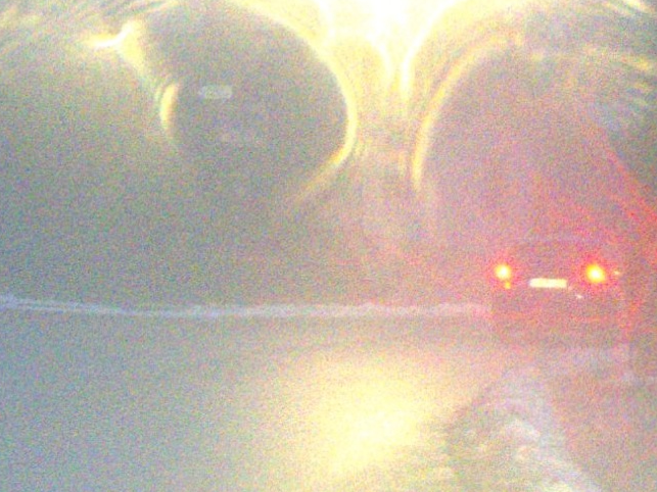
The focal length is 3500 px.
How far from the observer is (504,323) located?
48.1m

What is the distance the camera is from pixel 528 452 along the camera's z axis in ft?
70.0

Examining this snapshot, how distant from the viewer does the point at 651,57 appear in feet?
94.6

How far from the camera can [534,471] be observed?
61.3 ft

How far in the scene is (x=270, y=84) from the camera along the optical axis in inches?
2309

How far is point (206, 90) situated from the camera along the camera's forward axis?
58838 mm

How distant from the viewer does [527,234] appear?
158ft

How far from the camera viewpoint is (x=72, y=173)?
5577cm

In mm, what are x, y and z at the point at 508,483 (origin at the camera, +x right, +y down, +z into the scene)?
(991, 1299, 19303)

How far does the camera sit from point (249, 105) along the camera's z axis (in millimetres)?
58158
